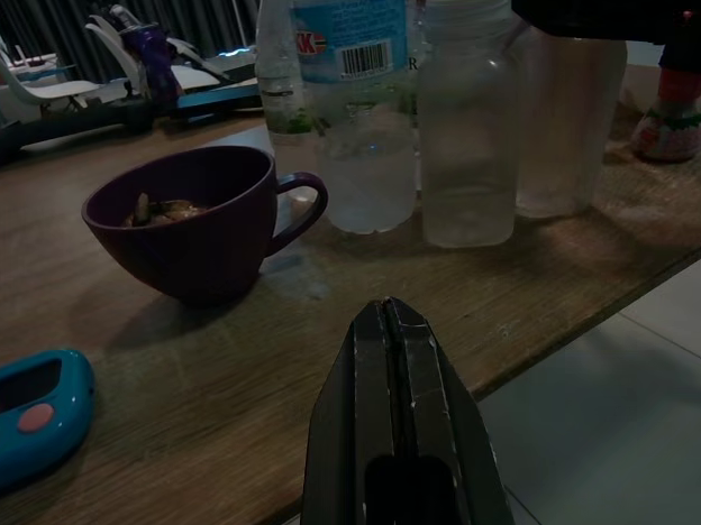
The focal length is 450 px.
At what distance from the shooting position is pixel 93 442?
175 mm

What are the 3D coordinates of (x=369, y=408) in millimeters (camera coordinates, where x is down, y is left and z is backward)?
(23, -3, -70)

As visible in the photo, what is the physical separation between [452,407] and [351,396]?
0.016 meters

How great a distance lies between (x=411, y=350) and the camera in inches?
3.25

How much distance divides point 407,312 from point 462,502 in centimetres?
5.4

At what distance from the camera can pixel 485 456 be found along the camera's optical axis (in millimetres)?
65

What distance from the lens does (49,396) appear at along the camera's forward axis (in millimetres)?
177

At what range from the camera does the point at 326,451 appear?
6.8cm

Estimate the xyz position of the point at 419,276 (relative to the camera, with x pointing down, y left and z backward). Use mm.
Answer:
(8, -36, -235)

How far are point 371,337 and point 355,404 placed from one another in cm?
2.2

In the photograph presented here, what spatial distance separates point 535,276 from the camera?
22.2cm

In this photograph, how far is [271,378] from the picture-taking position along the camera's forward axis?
0.547 ft

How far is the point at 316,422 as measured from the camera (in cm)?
7.6

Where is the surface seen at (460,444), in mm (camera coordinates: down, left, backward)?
(27, -16, -65)

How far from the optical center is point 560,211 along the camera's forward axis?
10.55 inches
